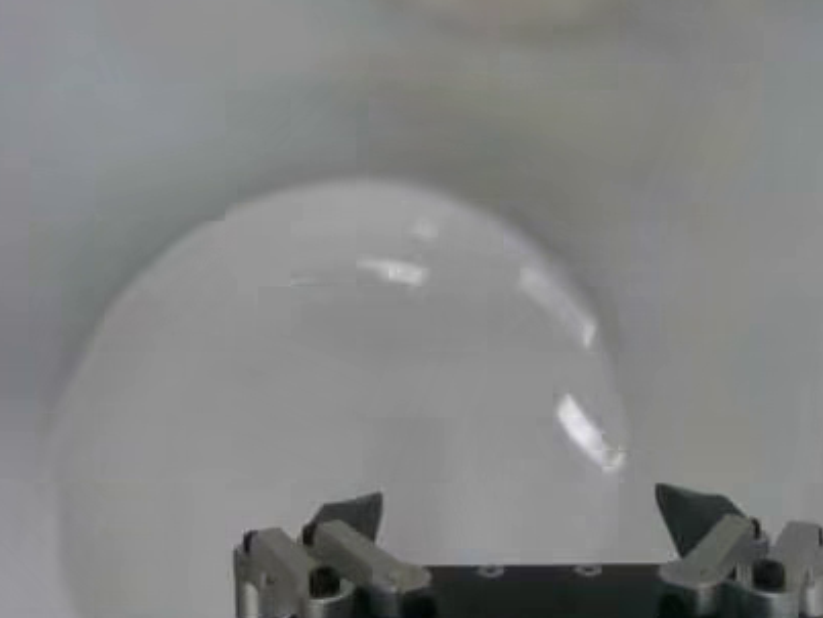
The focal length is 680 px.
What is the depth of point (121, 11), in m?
0.338
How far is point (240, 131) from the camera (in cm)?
35.9
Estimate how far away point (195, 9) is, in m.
0.351
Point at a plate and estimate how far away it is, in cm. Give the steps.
Position in the image: (344, 430)
Edge pixels: (63, 520), (599, 329)
Size in pixels = sqrt((599 - 63)^2 + (520 - 329)^2) = 569 px
Physical size ≈ 31.1 cm
Distance from the camera = focal length * physical size / size in pixels = 680 * 31.1 / 569 = 37.2 cm
